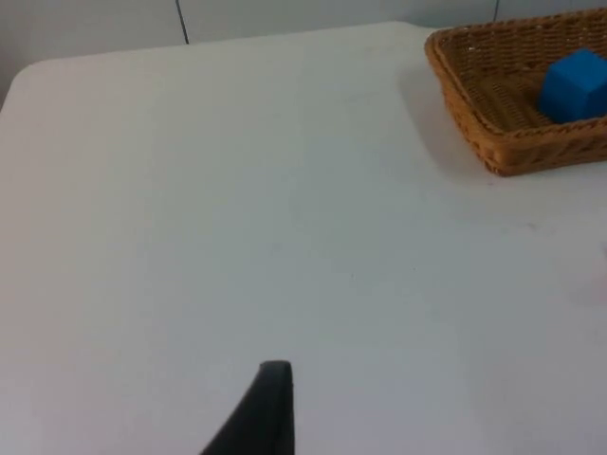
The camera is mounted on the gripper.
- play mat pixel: not in the image
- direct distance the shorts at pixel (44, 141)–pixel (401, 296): shorts not visible
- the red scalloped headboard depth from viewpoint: not in view
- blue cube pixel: (573, 86)
